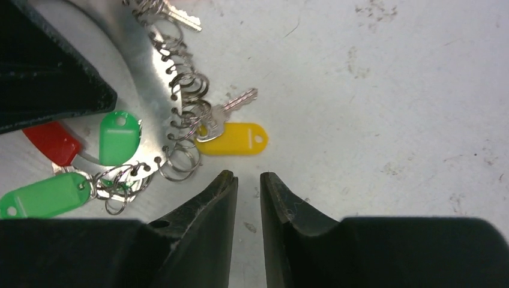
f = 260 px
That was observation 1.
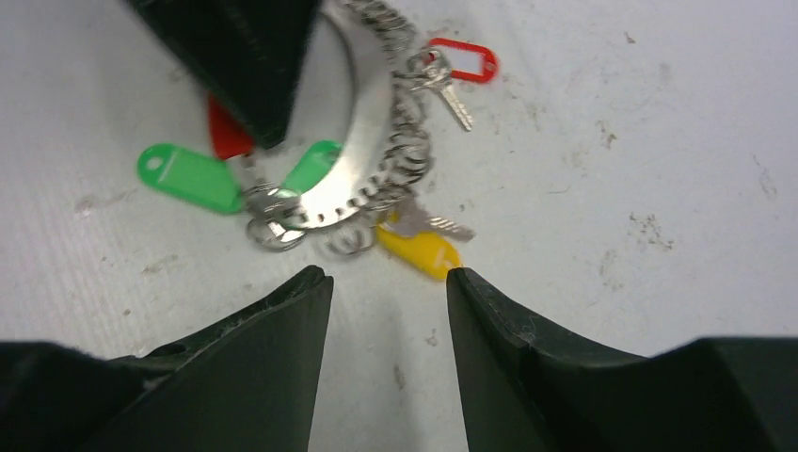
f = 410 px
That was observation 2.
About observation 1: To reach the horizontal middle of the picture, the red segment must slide right.
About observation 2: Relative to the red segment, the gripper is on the right.
